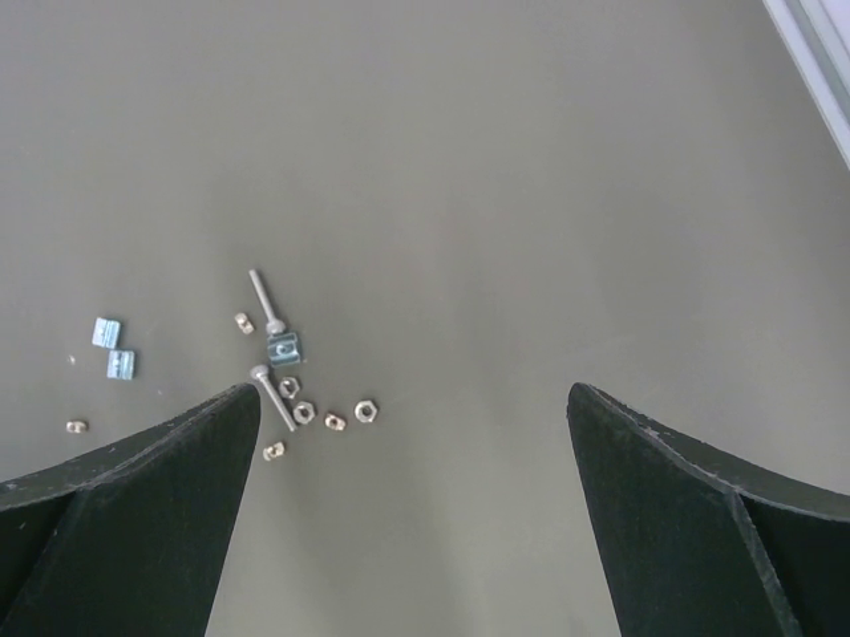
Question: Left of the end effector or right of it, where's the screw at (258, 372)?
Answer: left

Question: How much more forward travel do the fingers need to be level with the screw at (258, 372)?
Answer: 11.6 centimeters

